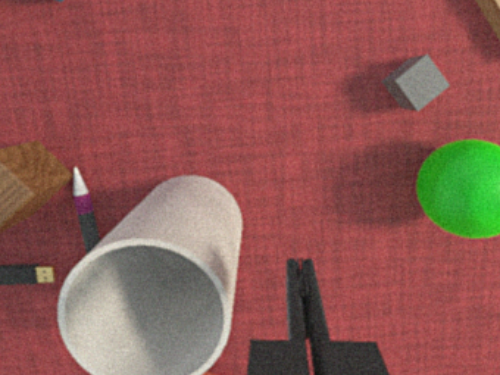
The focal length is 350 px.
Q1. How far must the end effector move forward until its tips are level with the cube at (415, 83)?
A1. Something like 9.6 centimetres.

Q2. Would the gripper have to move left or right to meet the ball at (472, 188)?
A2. I'm going with right.

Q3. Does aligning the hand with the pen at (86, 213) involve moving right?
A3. no

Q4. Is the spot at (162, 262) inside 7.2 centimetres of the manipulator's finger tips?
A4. no

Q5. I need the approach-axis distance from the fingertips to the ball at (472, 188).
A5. That'd be 6.4 centimetres.

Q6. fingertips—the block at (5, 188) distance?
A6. 18.7 centimetres in a straight line.

